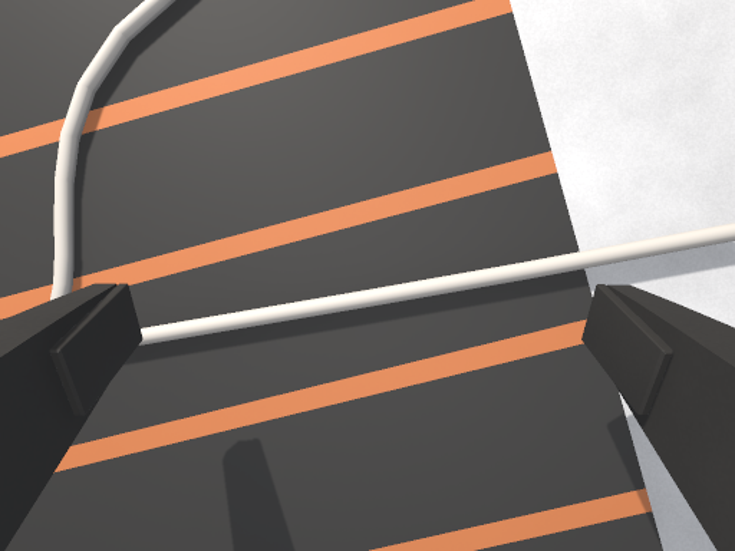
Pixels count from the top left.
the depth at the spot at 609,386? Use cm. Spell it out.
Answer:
Thirteen centimetres
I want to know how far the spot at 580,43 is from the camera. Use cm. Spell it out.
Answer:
Thirteen centimetres
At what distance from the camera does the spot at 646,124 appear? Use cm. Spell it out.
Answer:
Thirteen centimetres
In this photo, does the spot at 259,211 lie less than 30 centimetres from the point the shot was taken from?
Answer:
Yes
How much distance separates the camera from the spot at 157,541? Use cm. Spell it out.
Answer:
Thirteen centimetres
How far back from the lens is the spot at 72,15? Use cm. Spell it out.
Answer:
Fourteen centimetres
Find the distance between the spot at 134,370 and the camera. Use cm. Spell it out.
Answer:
Fourteen centimetres
